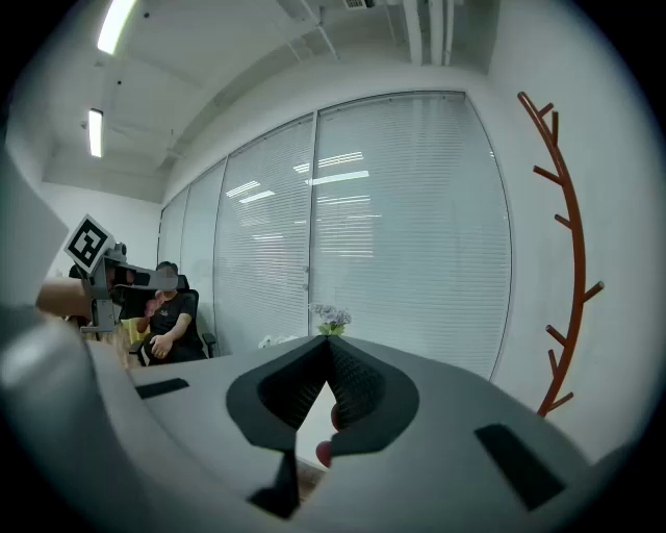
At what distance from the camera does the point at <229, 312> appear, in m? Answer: The camera is 1.232 metres from the point at <229, 312>.
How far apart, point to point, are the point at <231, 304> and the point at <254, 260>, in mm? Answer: About 497 millimetres apart.
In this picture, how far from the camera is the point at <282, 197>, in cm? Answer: The point at <282, 197> sits about 101.1 centimetres away.
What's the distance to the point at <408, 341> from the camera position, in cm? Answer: Its depth is about 71.3 centimetres.
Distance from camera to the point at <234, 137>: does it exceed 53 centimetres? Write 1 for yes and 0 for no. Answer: 1
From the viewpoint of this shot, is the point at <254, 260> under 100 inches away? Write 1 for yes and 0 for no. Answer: 1
